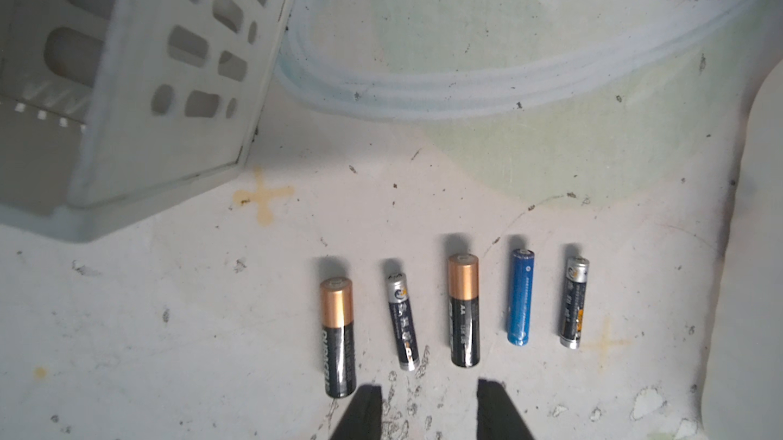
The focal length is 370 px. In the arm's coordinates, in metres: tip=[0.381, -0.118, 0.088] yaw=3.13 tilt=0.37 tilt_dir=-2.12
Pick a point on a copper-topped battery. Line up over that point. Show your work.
Copper-topped battery: at (463, 265)
Where the gripper would land: (400, 266)
Error right in the picture ≈ 0.027 m
Error up in the picture ≈ 0.002 m
Picture right, in the arm's axes = (cos(yaw), sin(yaw)) = (cos(3.13), sin(3.13)) = (-1.000, 0.012)
Picture up, in the arm's axes = (-sin(yaw), cos(yaw)) = (-0.012, -1.000)
Move = error right × picture right + error up × picture up = 0.027 × (-1.000, 0.012) + 0.002 × (-0.012, -1.000) = (-0.027, -0.002) m
New position = tip + move = (0.381, -0.118) + (-0.027, -0.002) = (0.354, -0.120) m
Distance to move = √((-0.027)² + (-0.002)²) = 0.027 m
Lined up before the move (within 0.02 m)? 0.027 ≥ 0.02, so no
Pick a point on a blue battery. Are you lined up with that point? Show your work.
Blue battery: at (522, 256)
Where the gripper would land: (400, 266)
Error right in the picture ≈ 0.056 m
Error up in the picture ≈ 0.003 m
Picture right, in the arm's axes = (cos(yaw), sin(yaw)) = (cos(3.13), sin(3.13)) = (-1.000, 0.012)
Picture up, in the arm's axes = (-sin(yaw), cos(yaw)) = (-0.012, -1.000)
Move = error right × picture right + error up × picture up = 0.056 × (-1.000, 0.012) + 0.003 × (-0.012, -1.000) = (-0.056, -0.002) m
New position = tip + move = (0.381, -0.118) + (-0.056, -0.002) = (0.325, -0.120) m
Distance to move = √((-0.056)² + (-0.002)²) = 0.056 m
Lined up (within 0.02 m)? 0.056 ≥ 0.02, so no
